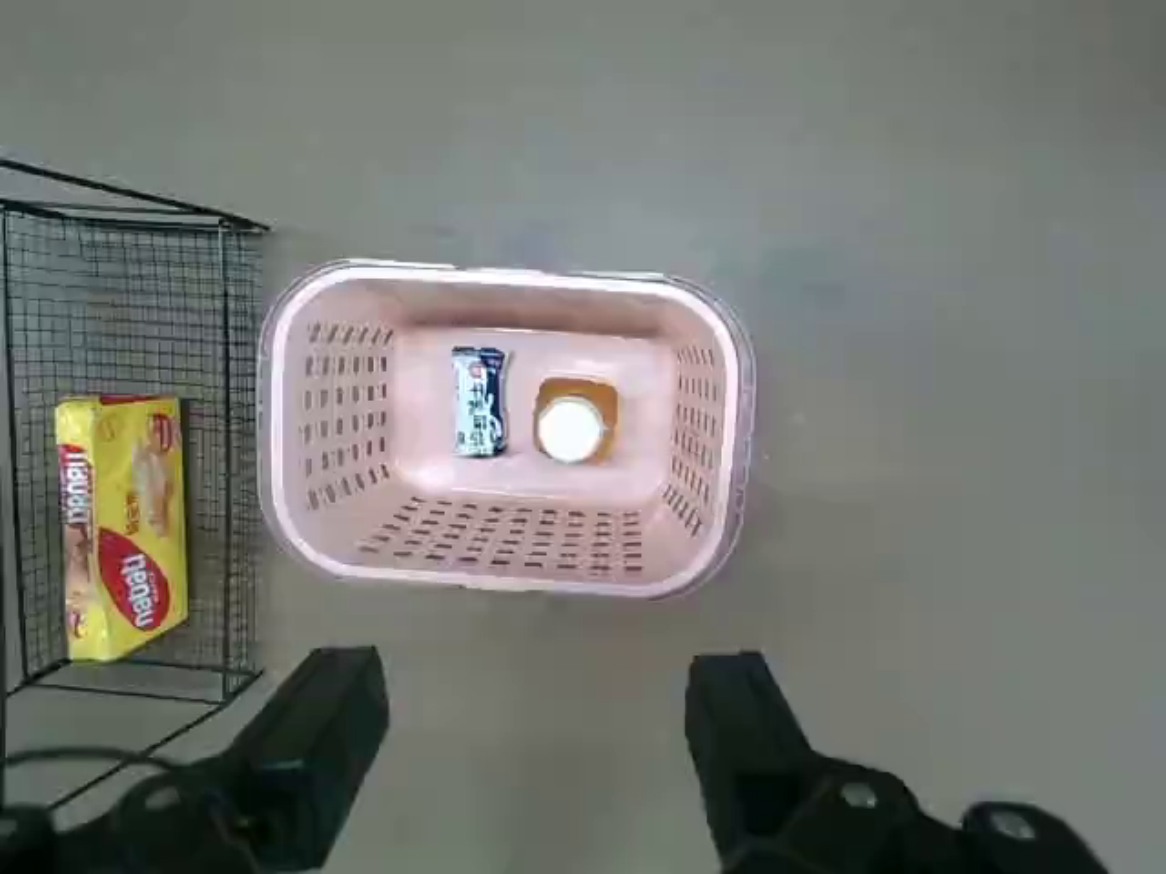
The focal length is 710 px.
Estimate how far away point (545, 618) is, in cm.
61.9
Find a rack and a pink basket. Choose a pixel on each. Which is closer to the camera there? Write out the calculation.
Rack: at (128, 286), depth ~ 59.6 cm
Pink basket: at (370, 496), depth ~ 54.2 cm
Comparison: 54.2 < 59.6
Closer to the camera: pink basket
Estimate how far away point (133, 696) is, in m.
0.64
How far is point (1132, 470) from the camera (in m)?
0.58
